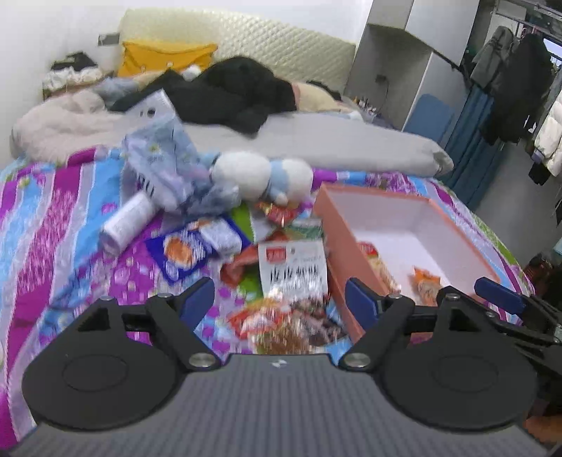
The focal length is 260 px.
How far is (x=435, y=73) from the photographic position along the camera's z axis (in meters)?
1.657

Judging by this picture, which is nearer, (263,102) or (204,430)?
(204,430)

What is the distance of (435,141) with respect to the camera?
1.698 m

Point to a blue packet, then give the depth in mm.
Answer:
(180,255), 428 mm

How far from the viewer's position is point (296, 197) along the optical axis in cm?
59.6

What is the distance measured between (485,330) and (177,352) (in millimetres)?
94

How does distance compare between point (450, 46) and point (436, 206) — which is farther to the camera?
point (450, 46)

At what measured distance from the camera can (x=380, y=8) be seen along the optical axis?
1487mm

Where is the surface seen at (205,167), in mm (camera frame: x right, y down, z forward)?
(-169, -120, 566)

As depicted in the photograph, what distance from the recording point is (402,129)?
198.1 centimetres

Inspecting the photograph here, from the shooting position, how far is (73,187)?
1.528 feet

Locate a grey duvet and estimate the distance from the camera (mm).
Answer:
(334, 140), 908 mm

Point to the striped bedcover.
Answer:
[52,218]

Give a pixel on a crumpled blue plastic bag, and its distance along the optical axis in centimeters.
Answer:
(169, 161), 51.7 centimeters

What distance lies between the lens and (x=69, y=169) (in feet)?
1.574

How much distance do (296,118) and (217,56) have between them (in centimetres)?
105.0

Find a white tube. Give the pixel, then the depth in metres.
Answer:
(126, 221), 0.405 metres

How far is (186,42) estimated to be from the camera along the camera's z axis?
1429 millimetres

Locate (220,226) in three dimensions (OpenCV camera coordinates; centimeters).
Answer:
(-11.7, 1.0, 50.5)

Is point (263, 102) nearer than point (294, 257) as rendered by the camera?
No

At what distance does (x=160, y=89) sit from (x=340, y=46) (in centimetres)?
166.9

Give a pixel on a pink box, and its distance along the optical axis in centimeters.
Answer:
(337,239), 45.3 centimeters

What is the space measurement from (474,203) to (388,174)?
200.3 cm
